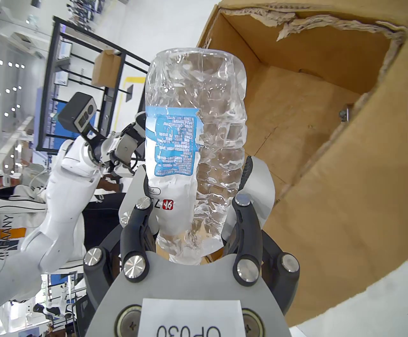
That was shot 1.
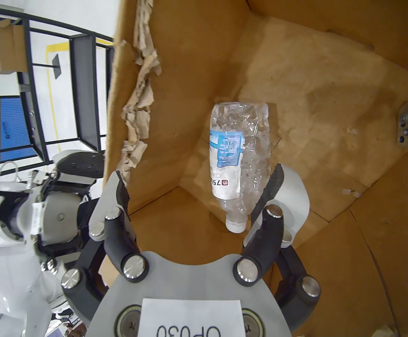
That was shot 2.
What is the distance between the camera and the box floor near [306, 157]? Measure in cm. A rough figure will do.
approx. 18 centimetres
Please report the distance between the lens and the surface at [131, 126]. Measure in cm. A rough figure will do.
approx. 13 centimetres
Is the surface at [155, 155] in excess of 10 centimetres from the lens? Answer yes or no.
yes
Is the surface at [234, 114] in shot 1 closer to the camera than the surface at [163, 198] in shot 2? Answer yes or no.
yes
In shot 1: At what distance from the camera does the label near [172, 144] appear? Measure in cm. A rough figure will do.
approx. 10 centimetres
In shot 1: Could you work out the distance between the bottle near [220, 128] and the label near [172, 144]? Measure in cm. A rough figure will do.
approx. 4 centimetres
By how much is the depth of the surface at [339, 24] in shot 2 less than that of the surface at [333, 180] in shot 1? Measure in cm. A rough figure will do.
11 centimetres
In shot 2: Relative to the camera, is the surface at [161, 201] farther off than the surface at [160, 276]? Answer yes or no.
yes
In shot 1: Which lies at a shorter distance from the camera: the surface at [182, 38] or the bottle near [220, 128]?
the bottle near [220, 128]
